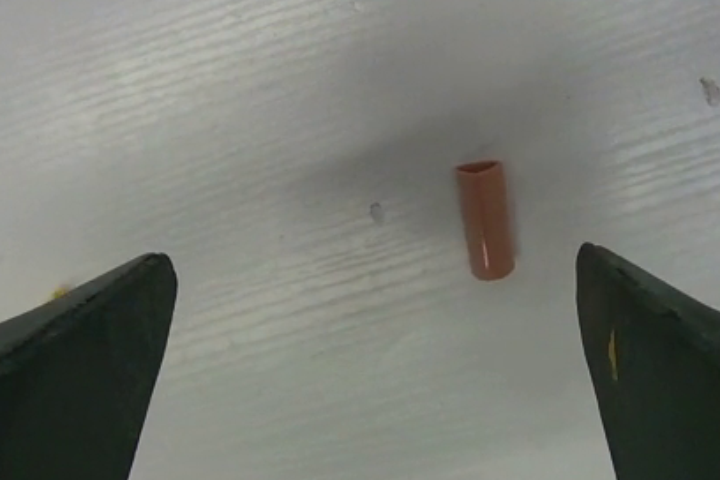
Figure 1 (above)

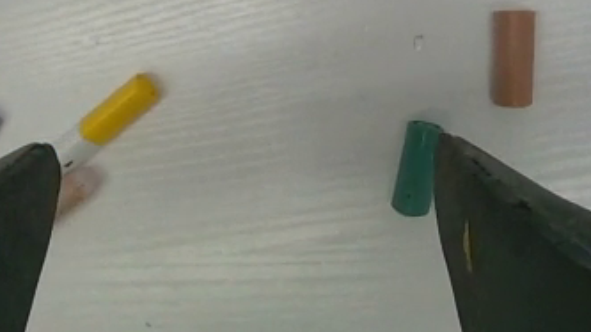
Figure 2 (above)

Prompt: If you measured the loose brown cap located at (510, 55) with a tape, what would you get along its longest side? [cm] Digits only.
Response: 3.1

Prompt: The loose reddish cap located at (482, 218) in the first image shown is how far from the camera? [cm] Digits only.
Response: 18.2

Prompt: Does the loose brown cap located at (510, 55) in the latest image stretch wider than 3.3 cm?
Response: No.

